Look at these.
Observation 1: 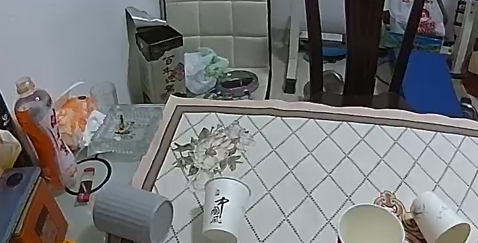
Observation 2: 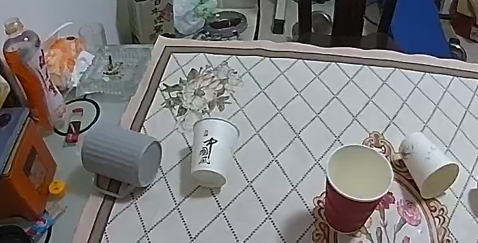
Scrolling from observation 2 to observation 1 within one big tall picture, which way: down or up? up
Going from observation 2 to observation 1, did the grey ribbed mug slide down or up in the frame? down
